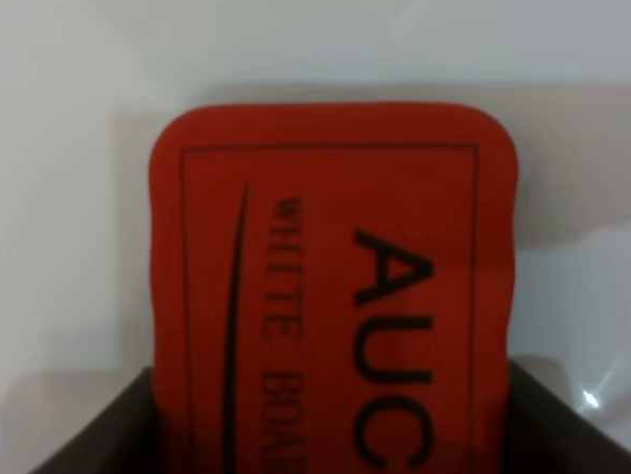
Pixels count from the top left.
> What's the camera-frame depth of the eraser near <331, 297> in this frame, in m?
The camera is 0.094 m from the eraser near <331, 297>.
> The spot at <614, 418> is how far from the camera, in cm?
12.3 cm from the camera.
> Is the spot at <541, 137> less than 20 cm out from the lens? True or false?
True
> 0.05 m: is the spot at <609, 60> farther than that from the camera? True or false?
True
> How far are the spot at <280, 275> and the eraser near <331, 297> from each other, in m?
The distance is about 0.008 m.
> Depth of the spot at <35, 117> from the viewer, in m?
I'd say 0.111 m.
